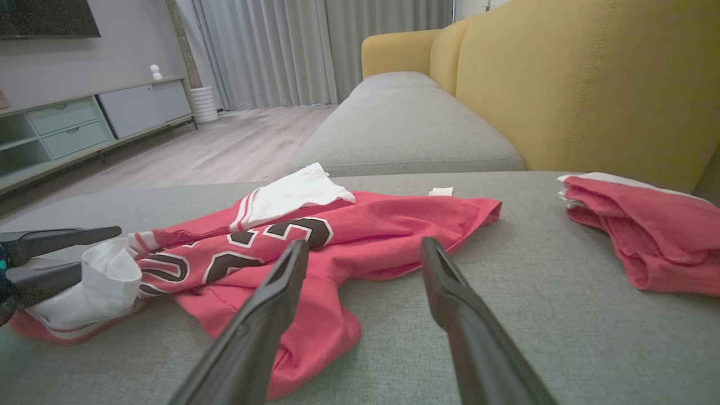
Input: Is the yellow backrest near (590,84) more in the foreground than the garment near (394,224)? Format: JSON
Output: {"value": false}
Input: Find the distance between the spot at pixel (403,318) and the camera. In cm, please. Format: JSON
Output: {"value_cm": 19.7}
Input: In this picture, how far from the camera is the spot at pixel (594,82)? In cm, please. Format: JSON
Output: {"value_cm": 45.4}
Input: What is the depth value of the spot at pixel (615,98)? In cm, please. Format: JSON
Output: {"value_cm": 45.0}
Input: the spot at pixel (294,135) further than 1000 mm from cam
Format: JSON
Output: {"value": true}
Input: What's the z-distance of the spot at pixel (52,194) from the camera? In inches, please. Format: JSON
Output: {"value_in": 61.2}
